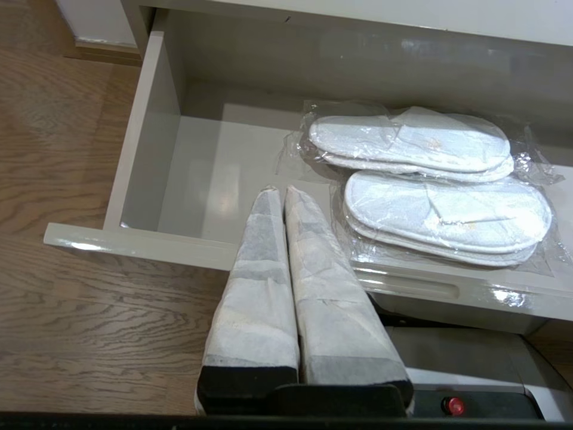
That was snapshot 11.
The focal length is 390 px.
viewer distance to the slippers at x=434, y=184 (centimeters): 55.0
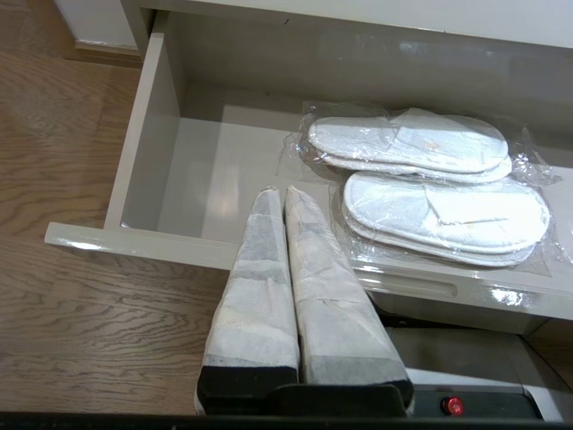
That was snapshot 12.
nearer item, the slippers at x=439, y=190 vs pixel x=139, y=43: pixel x=139, y=43
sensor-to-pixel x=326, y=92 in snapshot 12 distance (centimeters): 58.8
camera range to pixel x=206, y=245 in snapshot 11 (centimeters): 32.2
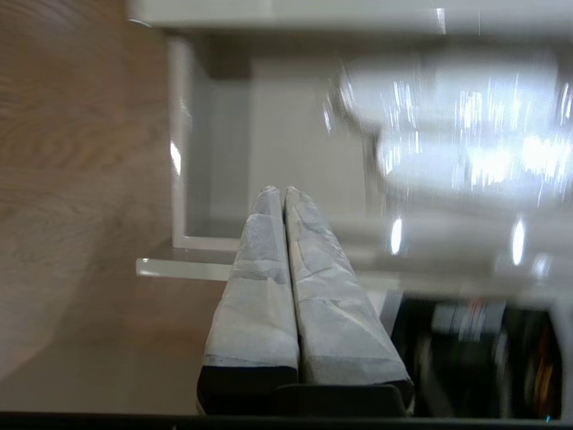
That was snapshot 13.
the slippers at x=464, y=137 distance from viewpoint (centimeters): 56.8
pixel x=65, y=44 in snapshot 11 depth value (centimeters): 102.4
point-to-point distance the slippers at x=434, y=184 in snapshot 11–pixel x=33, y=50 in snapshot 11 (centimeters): 112.8
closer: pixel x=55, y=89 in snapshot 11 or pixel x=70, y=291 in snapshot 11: pixel x=70, y=291 in snapshot 11
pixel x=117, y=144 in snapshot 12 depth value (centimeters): 98.8
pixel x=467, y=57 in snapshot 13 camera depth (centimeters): 56.9
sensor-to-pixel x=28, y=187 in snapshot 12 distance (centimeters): 93.4
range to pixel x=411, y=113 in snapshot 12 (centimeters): 57.9
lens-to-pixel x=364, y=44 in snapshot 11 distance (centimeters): 46.3
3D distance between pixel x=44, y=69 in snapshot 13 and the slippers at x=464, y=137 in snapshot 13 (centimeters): 106.0
